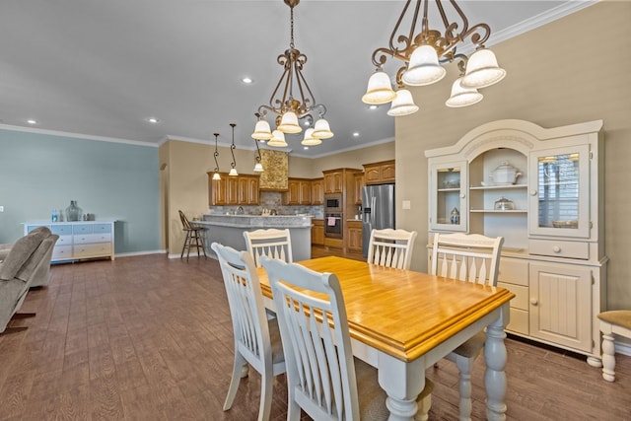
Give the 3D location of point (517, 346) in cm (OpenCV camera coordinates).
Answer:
(173, 117, 239)

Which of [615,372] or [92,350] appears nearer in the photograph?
[615,372]

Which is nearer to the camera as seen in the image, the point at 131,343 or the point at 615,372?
the point at 615,372

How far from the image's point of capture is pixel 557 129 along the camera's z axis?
7.36 ft

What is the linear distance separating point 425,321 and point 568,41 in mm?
2893

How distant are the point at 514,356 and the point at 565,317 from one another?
0.50 m

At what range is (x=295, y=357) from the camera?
47.9 inches

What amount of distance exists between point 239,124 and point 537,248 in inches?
203

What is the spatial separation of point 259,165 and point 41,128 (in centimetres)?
461

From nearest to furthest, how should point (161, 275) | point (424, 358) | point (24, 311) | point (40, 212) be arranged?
point (424, 358), point (24, 311), point (161, 275), point (40, 212)

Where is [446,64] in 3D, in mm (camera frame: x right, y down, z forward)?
(1508, -1685, 3223)

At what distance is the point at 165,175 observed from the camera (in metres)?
7.15

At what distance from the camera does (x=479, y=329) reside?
4.15ft

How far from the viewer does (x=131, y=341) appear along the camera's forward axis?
2523 mm

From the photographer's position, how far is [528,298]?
7.76 feet

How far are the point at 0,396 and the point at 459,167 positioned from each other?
3985mm

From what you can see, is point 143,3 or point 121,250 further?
point 121,250

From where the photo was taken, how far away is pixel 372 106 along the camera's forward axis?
15.1 feet

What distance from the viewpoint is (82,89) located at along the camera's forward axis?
3938mm

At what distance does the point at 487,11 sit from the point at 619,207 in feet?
6.39

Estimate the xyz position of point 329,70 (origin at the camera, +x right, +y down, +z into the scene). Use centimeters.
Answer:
(17, -170, 339)

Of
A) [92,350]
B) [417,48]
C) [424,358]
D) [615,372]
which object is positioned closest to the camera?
[424,358]

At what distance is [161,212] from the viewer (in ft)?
24.0
